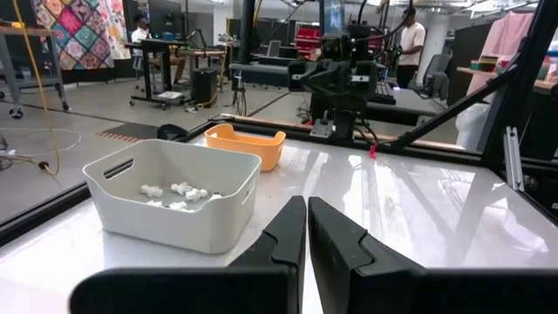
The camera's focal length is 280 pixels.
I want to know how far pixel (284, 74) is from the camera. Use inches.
41.4 in
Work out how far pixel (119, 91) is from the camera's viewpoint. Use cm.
500.6 cm
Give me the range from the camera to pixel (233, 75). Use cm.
113.4 cm
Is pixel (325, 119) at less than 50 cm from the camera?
no
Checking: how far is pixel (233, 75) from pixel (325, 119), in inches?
19.1 in
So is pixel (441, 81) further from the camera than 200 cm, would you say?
yes
